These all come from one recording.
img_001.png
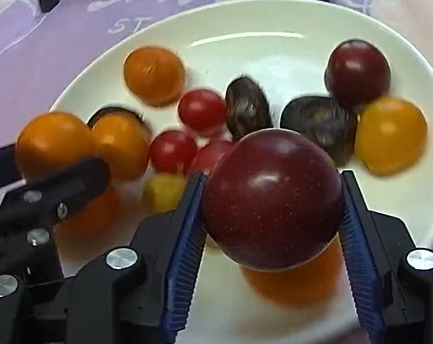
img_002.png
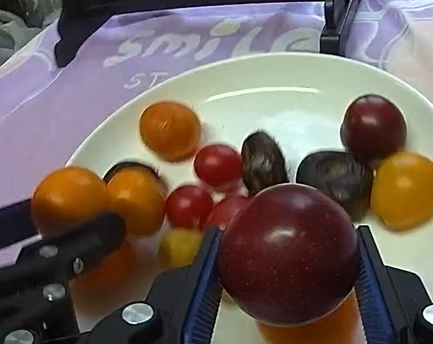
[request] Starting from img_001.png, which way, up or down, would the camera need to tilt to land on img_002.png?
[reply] up
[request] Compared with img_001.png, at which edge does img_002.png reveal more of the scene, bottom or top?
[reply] top
